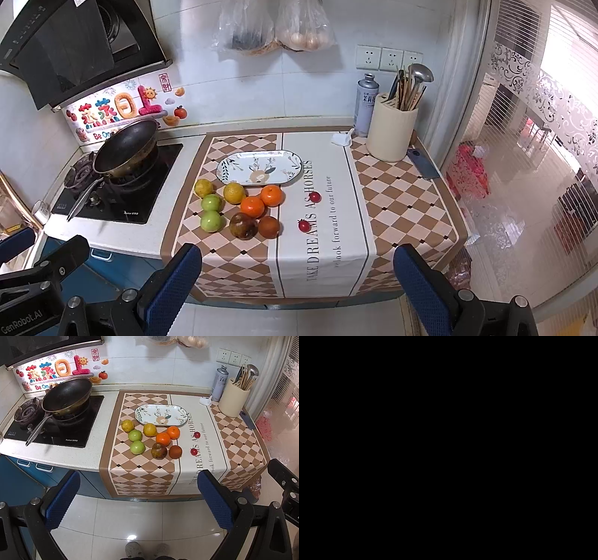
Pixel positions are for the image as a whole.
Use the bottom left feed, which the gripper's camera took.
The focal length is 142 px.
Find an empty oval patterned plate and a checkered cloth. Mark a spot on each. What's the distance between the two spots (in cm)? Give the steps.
Empty oval patterned plate: pixel (161, 415), depth: about 74.9 cm
Checkered cloth: pixel (144, 475), depth: about 56.4 cm
Gap in the image plane: about 28.2 cm
Depth gap = 74.9 - 56.4 = 18.5 cm
Straight-line distance = sqrt(gap in the image plane^2 + depth gap^2) = sqrt(28.2^2 + 18.5^2) = 33.7 cm
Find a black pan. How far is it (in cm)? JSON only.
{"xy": [67, 398], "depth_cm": 78.4}
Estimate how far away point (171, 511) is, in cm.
108.3
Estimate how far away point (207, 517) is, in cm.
101.6
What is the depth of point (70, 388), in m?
0.788
